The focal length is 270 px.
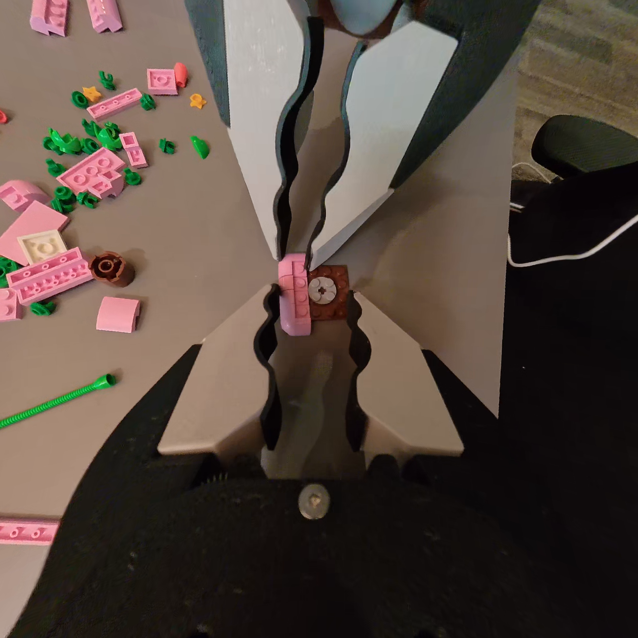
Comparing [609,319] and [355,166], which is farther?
[609,319]

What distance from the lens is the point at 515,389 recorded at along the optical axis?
0.163 m

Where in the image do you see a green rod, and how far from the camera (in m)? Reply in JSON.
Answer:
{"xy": [58, 402], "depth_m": 0.122}

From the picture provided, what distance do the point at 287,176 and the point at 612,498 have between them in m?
0.210

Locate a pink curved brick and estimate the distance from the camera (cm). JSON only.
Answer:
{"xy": [295, 300], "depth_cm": 14.8}

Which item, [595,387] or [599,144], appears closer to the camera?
[595,387]

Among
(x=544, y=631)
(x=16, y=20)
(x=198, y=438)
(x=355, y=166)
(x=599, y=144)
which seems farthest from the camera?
(x=599, y=144)

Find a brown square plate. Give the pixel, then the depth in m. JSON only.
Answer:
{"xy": [331, 310], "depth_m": 0.151}

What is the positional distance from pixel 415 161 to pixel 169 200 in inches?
5.39

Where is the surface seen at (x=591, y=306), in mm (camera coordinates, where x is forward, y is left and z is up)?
(148, -151, 7)

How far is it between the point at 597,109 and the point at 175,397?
2.152 metres

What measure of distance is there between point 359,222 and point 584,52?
2330 millimetres

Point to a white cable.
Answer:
(570, 257)

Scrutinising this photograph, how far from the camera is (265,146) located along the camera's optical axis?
0.328ft

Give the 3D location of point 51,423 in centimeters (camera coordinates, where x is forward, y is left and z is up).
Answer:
(12.3, 12.3, -4.8)

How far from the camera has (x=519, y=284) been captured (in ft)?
0.593

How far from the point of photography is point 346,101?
0.084 meters

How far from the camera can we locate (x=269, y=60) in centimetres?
8.2

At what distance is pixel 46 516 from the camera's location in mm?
115

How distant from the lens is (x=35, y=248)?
0.133 m

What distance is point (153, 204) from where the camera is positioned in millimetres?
154
